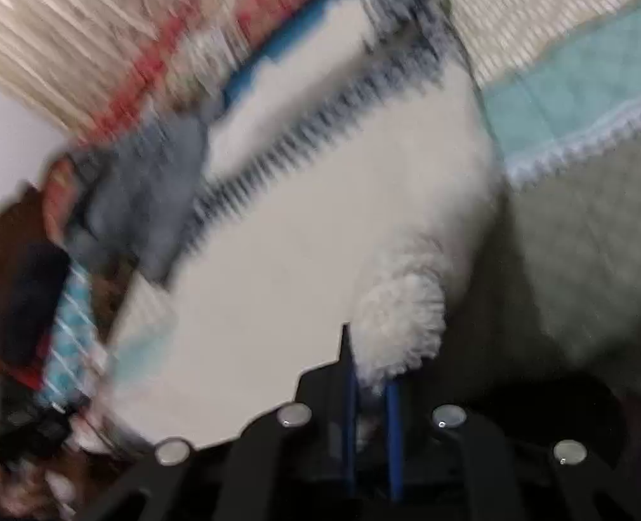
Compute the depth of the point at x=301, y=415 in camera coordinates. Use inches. 3.1 in
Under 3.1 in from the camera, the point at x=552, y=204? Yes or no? no
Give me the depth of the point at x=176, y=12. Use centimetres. 125.6 cm
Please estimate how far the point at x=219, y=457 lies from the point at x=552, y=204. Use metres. 0.193 m
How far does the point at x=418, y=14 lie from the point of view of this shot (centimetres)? 31.0 cm
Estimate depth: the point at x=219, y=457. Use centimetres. 7.5 cm
